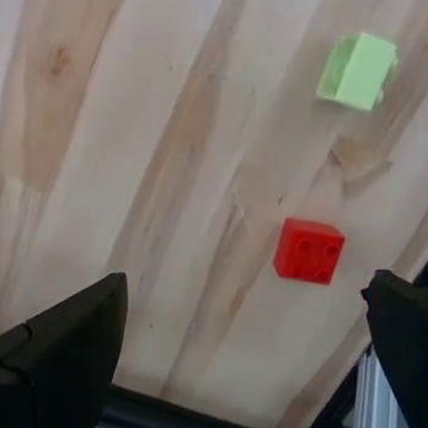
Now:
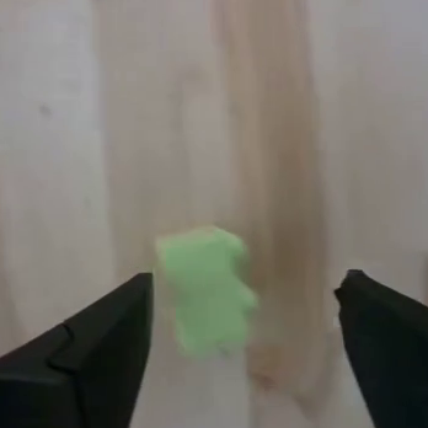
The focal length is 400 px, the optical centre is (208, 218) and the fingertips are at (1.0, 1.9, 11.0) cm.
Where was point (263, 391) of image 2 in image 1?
[330, 166]
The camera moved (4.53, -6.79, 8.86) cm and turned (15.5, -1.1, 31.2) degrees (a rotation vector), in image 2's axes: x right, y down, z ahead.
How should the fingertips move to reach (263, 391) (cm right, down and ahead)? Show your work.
Match in image 1: (330, 166)
Lens distortion: small
Without the rotation = (330, 166) rotated by (-15.5, 1.1, -31.2) degrees = (320, 212)
Shift in y = 212 - 391 = -179 px
Pixels from centre = 212 - 218 = -6 px
Depth = (focal length * move down - pixels from centre * move ahead) / shift = (400 * (-6.79) - (-6) * 8.86) / (-179) = (-2716 - (-53.16)) / (-179) = -2662.84 / (-179) = 14.9 cm
Right of the camera = (x - centre x) * depth / focal length = (263 - 208) * 14.9 / 400 = 2.0 cm
Down from the camera = (y - centre y) * depth / focal length = (391 - 218) * 14.9 / 400 = 6.4 cm
From the fingertips = (right, down, depth) - fingertips = (2.0, 6.4, 14.9) - (1.0, 1.9, 11.0) = (1.0, 4.5, 3.9) cm
Would the fingertips close on that exact spot? no
